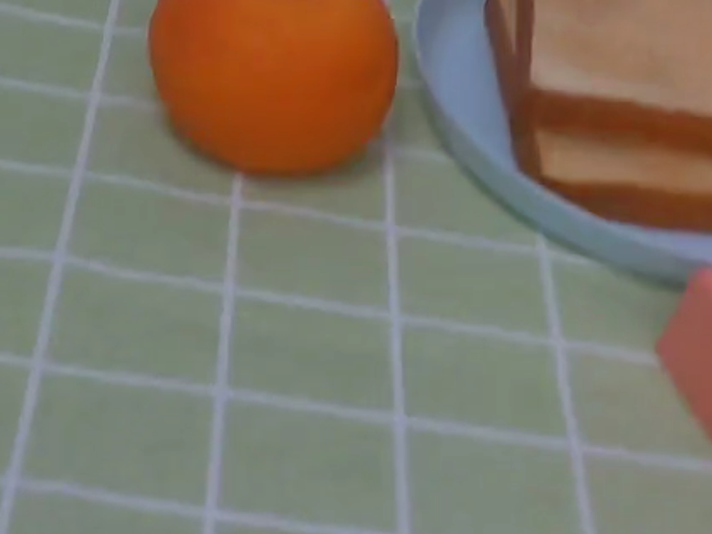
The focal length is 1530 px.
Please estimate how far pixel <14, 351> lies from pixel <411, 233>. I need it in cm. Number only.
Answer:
12.9
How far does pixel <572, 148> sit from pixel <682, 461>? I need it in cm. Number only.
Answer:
11.0
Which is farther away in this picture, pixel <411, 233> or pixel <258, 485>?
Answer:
pixel <411, 233>
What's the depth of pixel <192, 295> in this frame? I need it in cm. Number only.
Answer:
41.2
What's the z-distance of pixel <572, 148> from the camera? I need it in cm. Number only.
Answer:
47.2
